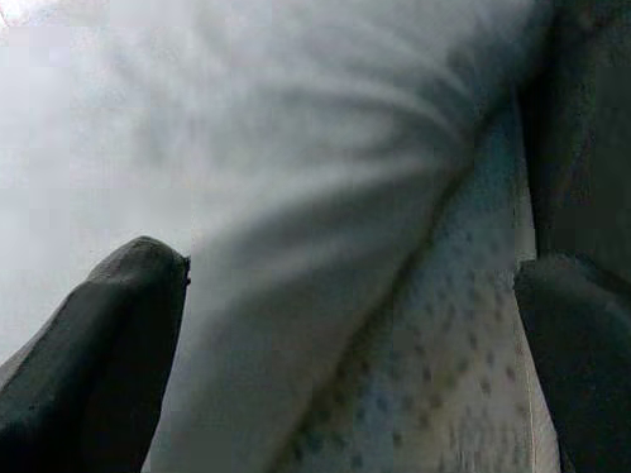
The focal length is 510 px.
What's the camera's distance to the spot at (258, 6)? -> 0.292 m.
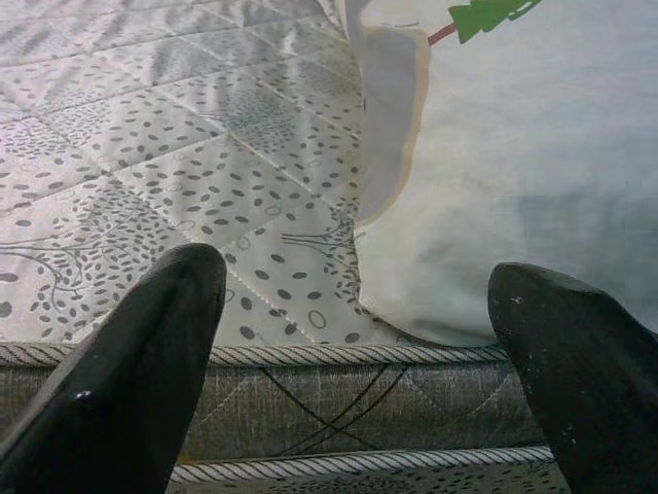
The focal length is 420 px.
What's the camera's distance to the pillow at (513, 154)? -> 0.174 m.
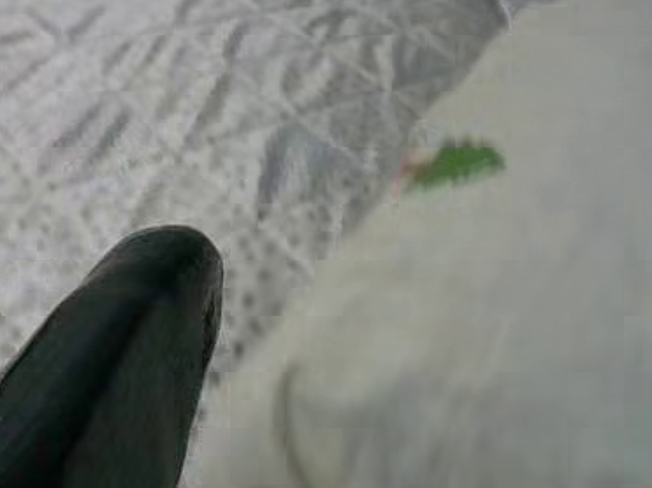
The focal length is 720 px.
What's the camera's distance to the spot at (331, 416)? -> 0.247 m.
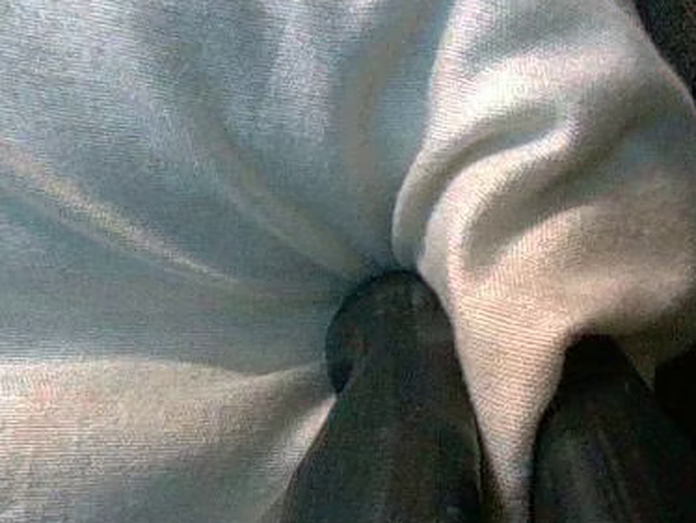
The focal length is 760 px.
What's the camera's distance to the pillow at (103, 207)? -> 0.091 m.
